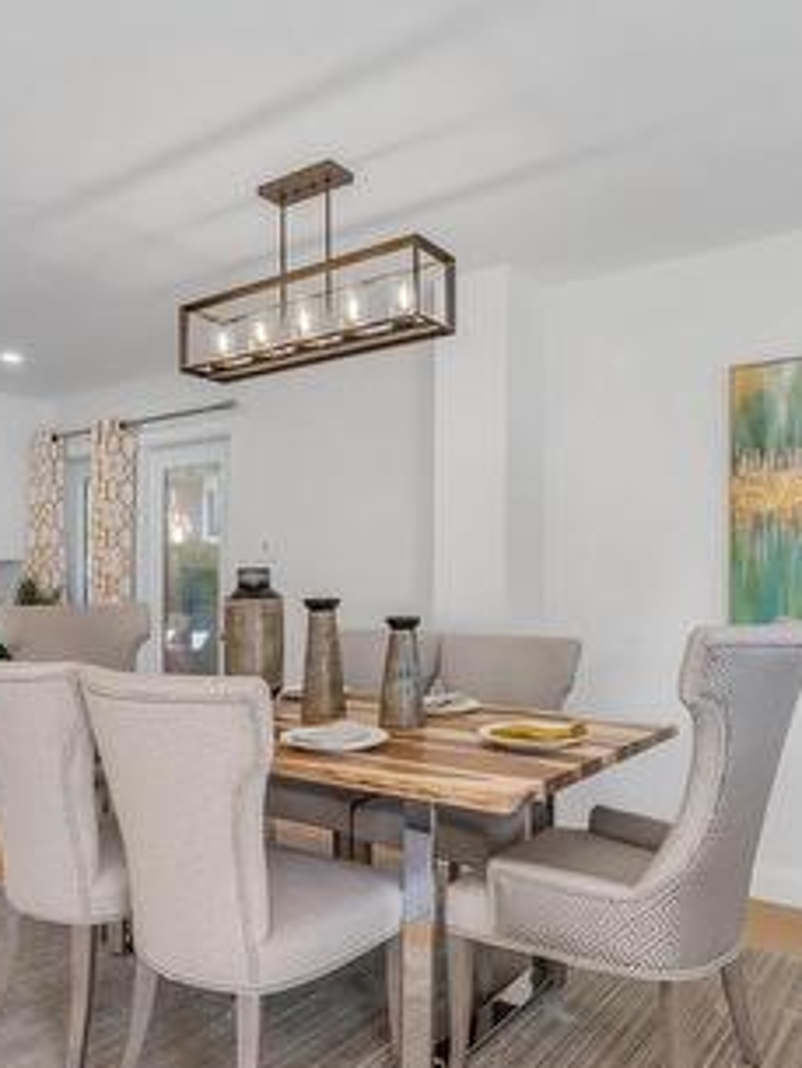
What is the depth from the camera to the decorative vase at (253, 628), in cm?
253.5
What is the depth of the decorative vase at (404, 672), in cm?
235.9
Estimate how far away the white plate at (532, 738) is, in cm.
211.3
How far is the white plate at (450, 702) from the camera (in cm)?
269.6
